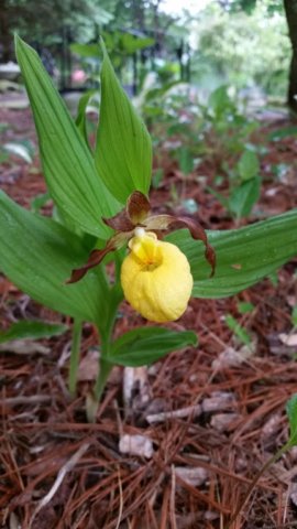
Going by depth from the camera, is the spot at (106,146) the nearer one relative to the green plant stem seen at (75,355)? Yes
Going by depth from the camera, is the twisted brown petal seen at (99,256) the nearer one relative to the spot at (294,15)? Yes
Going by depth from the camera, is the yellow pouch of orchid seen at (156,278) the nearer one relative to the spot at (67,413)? Yes
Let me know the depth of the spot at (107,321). Around 34.5 centimetres
